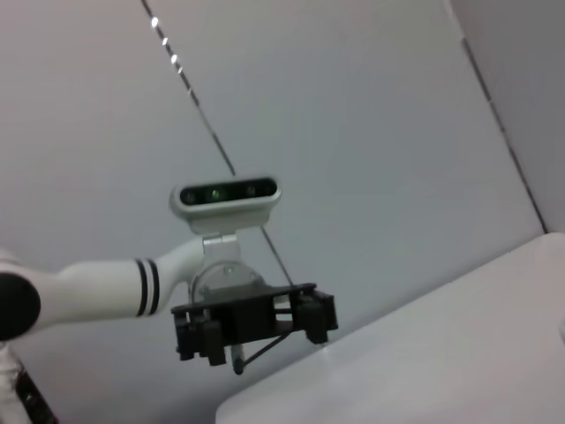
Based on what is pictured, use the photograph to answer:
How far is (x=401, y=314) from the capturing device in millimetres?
813

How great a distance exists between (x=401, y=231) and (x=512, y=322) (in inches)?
9.16

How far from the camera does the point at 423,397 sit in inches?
23.45

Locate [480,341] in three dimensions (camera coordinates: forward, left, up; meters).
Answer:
(0.648, -0.231, -0.154)

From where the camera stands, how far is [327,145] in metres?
0.801

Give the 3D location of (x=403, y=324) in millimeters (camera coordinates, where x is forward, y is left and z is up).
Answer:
(777, -166, -161)

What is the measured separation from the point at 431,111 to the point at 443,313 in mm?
303

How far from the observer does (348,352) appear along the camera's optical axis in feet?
2.557

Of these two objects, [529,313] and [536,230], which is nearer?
[529,313]

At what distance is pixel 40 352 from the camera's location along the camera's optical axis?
2.546 ft

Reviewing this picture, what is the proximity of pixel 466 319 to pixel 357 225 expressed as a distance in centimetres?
21.1

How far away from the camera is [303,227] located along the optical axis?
81.5 centimetres

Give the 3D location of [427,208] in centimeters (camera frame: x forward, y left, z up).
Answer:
(84.3, -21.9, 0.7)

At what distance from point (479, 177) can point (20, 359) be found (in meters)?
0.738

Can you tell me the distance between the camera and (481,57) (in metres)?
0.798

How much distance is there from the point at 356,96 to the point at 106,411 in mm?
598

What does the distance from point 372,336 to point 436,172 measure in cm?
27.1

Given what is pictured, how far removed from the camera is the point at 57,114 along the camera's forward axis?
727mm

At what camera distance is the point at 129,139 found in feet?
2.451
